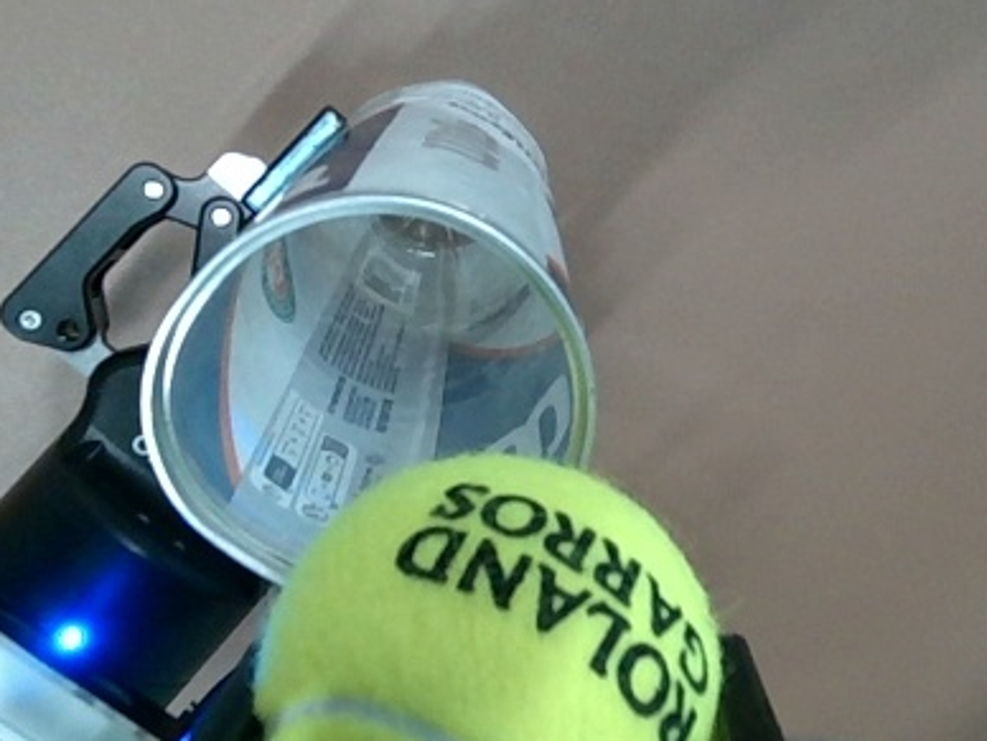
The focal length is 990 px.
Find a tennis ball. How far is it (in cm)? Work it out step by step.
Pixel: (492, 655)
Edges: (255, 688), (718, 688)
Apparent size = 718 − 255 = 463 px
Real size ≈ 6.2 cm
Distance = focal length × real size / apparent size = 990 × 6.2 / 463 = 13.3 cm
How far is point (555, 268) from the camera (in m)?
0.176
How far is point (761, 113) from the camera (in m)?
0.367
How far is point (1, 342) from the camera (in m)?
0.365
